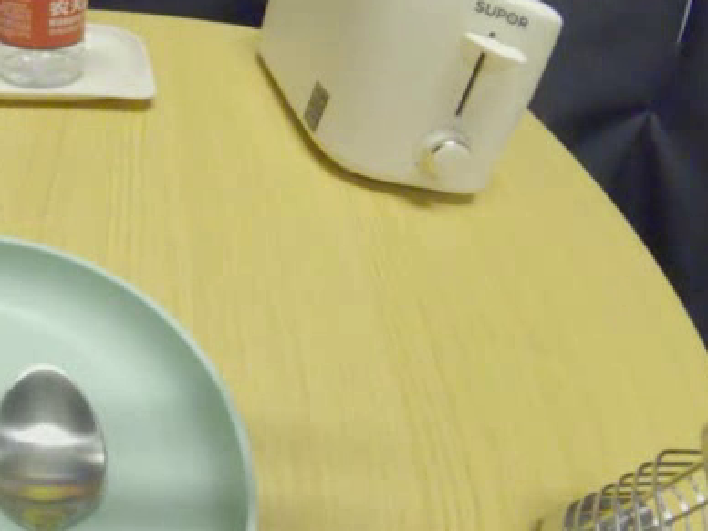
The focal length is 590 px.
Q: Guess how far the pale green plate at (159, 351) is from the lens. Use centimeters.
A: 19.3
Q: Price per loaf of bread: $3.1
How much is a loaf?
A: A loaf of bread costs $3.1.
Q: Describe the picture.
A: A light wooden table holds a white toaster, a bottle on a white tray, a pale green round dish with a shiny metal spoon, and part of a wire basket or rack.
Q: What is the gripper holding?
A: No gripper can be seen holding anything in this view.
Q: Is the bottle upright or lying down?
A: Standing upright
Q: How far does the camera sit from the spot at (196, 70), in centimeters?
A: 43.4
